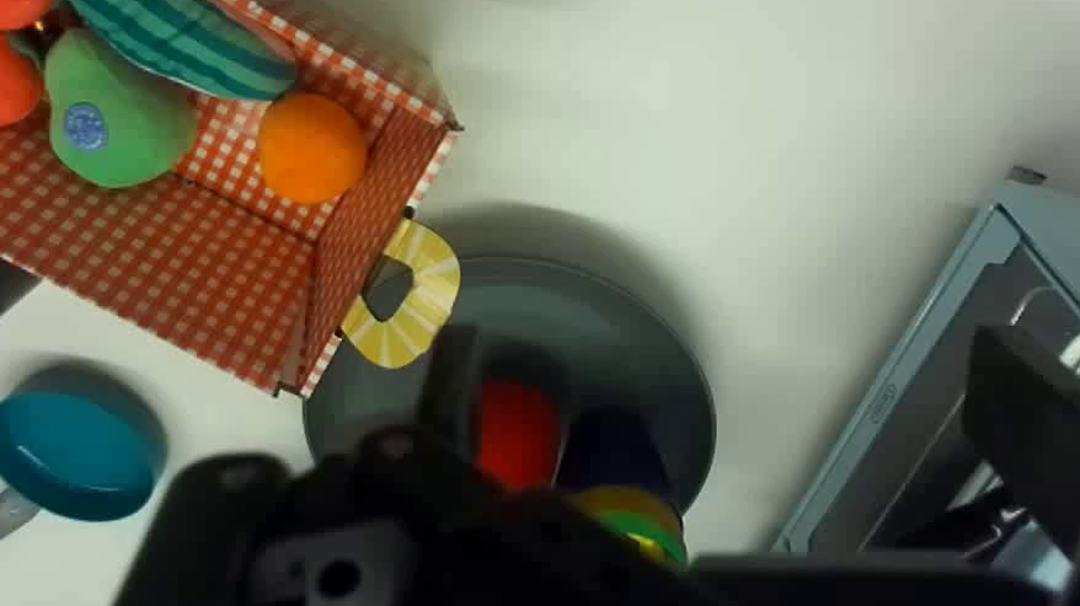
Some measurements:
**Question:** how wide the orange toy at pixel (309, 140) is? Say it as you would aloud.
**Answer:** Two inches.

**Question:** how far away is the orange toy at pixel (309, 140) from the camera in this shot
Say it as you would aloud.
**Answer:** Eighteen inches.

